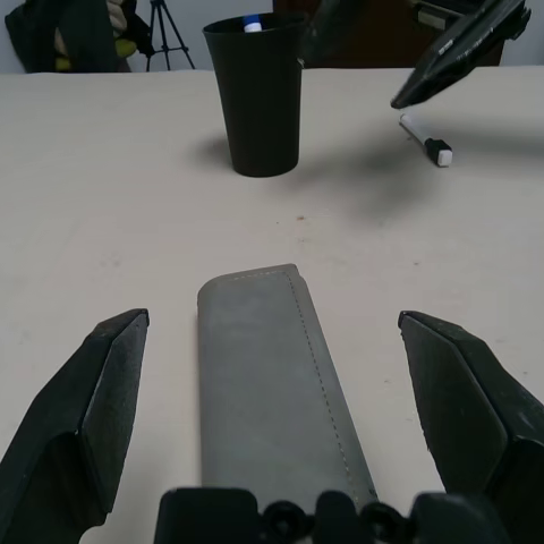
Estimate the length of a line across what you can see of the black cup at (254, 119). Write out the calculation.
True span ≈ 11.3 cm
Endpoints: (254, 33), (254, 176)
Apparent span = 176 - 33 = 143 px
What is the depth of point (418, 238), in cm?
28.7
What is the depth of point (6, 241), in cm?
34.9
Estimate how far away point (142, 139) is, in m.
0.498
